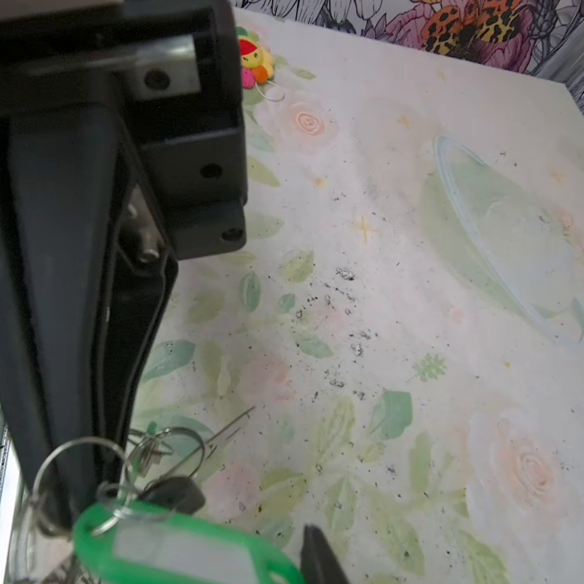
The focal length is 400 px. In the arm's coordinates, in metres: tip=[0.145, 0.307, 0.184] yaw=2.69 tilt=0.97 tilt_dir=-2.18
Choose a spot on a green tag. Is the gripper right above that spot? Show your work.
Green tag: at (207, 566)
Going straight down, the gripper lands at: (256, 544)
Offset right in the image ≈ -0.014 m
Offset up in the image ≈ -0.003 m
Image right, in the arm's axes = (cos(yaw), sin(yaw)) = (cos(2.69), sin(2.69)) = (-0.900, 0.436)
Image up, in the arm's axes = (-sin(yaw), cos(yaw)) = (-0.436, -0.900)
Move = offset right × image right + offset up × image up = -0.014 × (-0.900, 0.436) + (-0.003) × (-0.436, -0.900) = (0.014, -0.003) m
Target = tip + move = (0.145, 0.307) + (0.014, -0.003) = (0.159, 0.304) m
Length of the move = √(0.014² + (-0.003)²) = 0.014 m
Lined up (within 0.02 m)? 0.014 < 0.02, so yes
